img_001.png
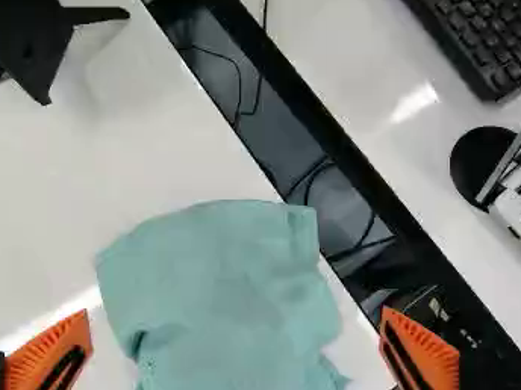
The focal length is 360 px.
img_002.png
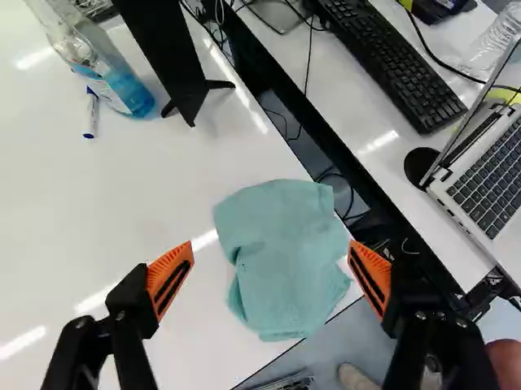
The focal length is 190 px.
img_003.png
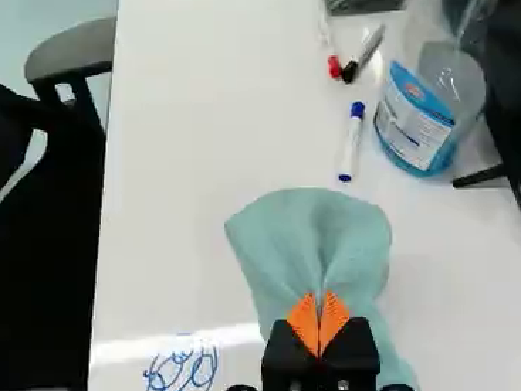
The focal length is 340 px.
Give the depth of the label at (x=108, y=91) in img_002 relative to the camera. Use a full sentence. The depth of the label at (x=108, y=91) in img_002 is 30.2cm.
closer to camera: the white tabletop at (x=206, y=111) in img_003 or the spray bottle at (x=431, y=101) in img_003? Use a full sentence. Checking the white tabletop at (x=206, y=111) in img_003 against the spray bottle at (x=431, y=101) in img_003, the one with less depth is the spray bottle.
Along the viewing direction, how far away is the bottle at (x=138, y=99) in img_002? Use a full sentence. From where the picture was taken, the bottle at (x=138, y=99) in img_002 is about 33.9cm away.
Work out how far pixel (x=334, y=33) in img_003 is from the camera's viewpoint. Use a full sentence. The camera sees pixel (x=334, y=33) in img_003 at a depth of 55.1cm.
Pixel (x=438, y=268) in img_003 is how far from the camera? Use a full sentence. Pixel (x=438, y=268) in img_003 lies at roughly 34.3cm from the camera.
